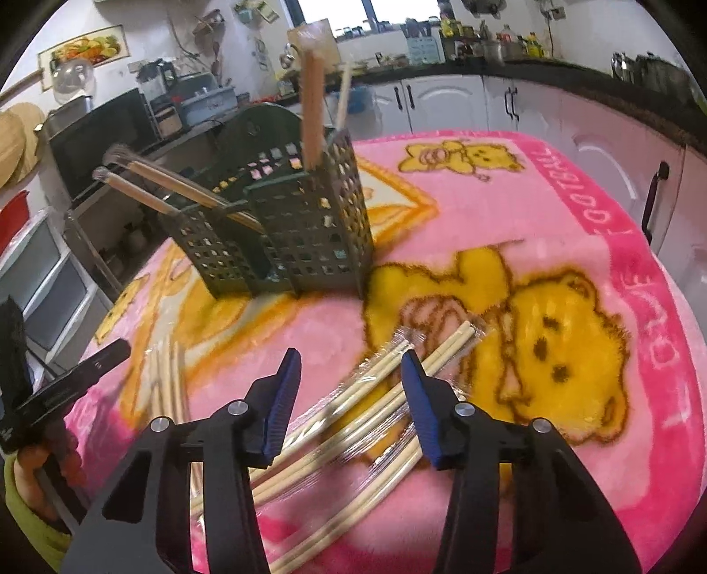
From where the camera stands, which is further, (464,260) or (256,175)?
(256,175)

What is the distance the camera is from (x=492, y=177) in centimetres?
31.6

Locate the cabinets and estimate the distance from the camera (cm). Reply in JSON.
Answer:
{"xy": [446, 106], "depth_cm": 105.3}

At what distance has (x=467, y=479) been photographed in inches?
1.93

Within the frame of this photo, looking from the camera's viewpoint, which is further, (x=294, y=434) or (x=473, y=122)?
(x=473, y=122)

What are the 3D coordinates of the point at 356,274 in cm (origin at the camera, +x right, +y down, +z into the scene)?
(0.4, -1.2, 20.7)

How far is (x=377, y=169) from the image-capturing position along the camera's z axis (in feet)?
1.362

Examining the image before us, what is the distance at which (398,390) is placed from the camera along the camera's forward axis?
0.150 metres

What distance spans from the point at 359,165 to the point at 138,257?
1010mm

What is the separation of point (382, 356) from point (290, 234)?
0.108 metres

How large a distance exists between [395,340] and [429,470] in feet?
0.295

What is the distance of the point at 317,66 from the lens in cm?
9.2

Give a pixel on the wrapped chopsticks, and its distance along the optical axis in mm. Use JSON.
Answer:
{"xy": [354, 423], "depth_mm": 143}

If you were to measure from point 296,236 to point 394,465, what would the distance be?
0.162 meters

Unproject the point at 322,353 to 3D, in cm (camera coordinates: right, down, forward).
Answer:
(-2.0, 4.5, 18.9)

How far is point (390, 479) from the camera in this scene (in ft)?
0.373

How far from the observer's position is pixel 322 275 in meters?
0.217

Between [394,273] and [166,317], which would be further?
[166,317]

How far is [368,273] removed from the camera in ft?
0.753
